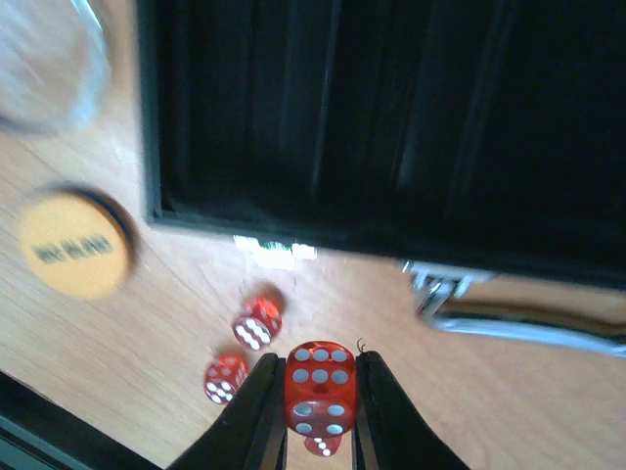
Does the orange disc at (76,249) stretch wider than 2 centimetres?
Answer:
yep
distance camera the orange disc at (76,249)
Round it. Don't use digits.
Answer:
sixteen centimetres
